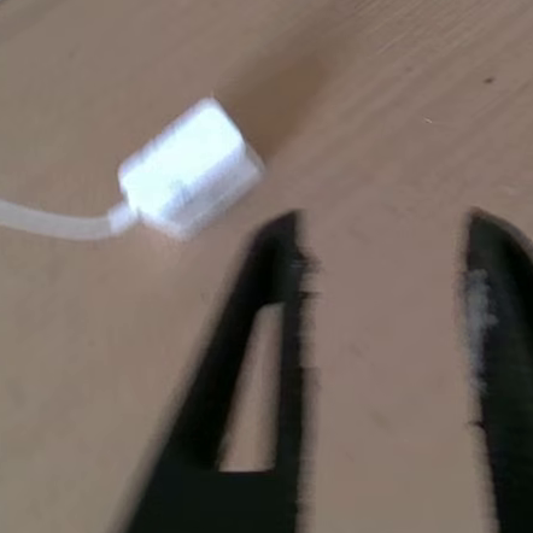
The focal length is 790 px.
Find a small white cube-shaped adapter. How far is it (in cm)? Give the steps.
Pixel: (195, 170)
Edges: (138, 214), (239, 133)
Size in pixels = sqrt((239 - 138)**2 + (214 - 133)**2) = 129 px
Real size ~ 6.2 cm
Depth = focal length * real size / size in pixels = 790 * 6.2 / 129 = 38.0 cm
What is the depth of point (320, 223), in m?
0.422
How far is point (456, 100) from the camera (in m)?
0.461
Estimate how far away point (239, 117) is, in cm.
44.0
